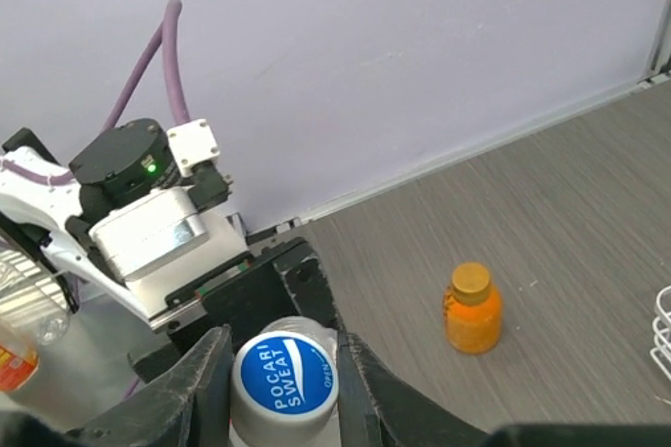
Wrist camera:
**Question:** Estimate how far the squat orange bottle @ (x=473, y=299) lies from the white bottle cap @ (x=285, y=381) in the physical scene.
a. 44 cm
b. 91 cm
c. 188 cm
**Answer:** a

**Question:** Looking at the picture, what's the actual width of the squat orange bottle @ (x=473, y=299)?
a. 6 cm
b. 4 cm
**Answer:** a

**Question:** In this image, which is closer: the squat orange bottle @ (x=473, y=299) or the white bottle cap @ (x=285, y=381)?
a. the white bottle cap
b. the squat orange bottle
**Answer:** a

